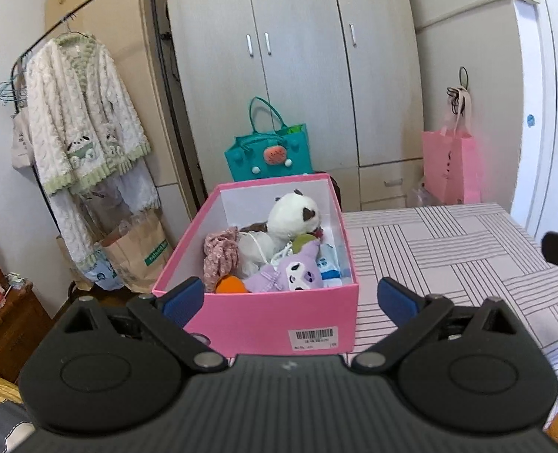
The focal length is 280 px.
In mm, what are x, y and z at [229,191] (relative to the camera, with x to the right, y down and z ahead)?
(-91, -64, 503)

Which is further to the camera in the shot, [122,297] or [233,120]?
[122,297]

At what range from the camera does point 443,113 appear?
938 millimetres

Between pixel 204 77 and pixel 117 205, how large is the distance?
0.865 metres

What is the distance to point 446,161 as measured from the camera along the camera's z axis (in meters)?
0.867

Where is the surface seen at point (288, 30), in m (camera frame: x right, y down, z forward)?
(0.031, -0.788, 0.912)

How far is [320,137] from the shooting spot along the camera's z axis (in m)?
1.141

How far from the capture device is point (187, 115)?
1073mm

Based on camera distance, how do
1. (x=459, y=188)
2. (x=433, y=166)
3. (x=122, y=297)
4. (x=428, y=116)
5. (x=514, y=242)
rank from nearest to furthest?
(x=514, y=242)
(x=459, y=188)
(x=433, y=166)
(x=428, y=116)
(x=122, y=297)

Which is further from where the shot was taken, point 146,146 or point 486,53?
point 146,146

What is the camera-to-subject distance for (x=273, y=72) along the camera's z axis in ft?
3.283

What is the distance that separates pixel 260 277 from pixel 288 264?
4.1cm

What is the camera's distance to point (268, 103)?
3.483ft

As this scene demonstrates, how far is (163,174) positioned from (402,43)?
51.59 inches

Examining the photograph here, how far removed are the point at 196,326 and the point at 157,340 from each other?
0.738 ft

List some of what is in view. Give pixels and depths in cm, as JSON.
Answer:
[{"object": "open pink box", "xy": [256, 316], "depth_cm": 25.5}, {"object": "striped cloth", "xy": [452, 253], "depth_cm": 39.5}, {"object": "purple plush toy", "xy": [289, 274], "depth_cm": 35.6}, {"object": "crumpled pink floral cloth", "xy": [220, 255], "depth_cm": 35.6}]

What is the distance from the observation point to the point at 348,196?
1284 millimetres

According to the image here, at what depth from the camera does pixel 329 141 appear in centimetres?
115.2
